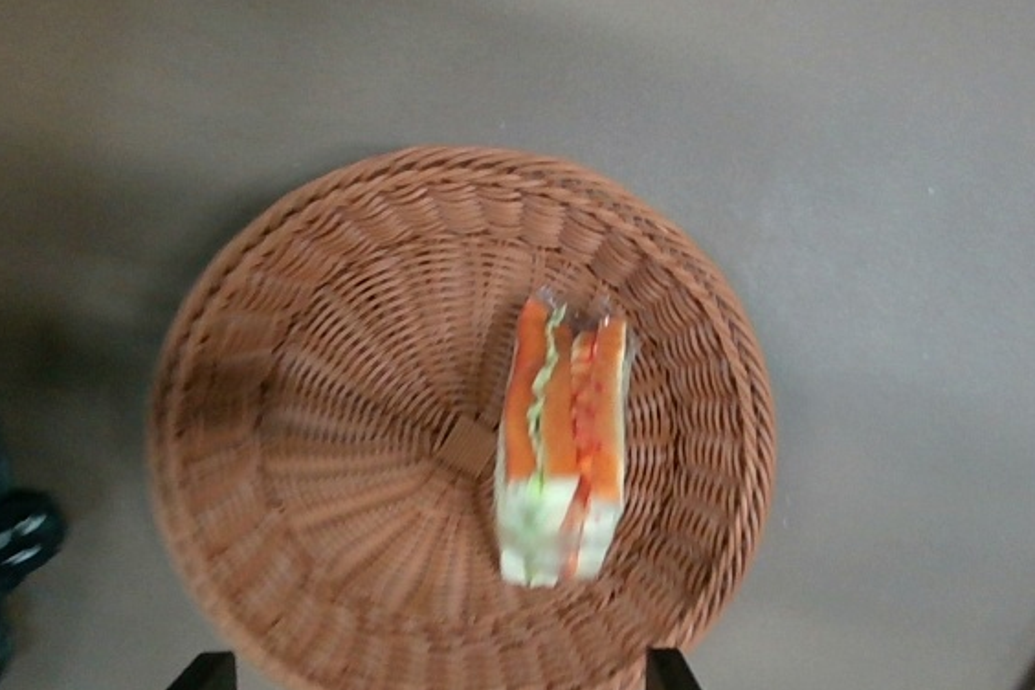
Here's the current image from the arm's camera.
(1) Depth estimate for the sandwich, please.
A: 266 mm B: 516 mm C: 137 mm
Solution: A
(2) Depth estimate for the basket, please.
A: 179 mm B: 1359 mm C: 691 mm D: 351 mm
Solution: D
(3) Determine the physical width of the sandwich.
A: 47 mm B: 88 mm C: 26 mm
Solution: A
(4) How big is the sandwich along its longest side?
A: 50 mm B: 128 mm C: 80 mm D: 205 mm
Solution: B
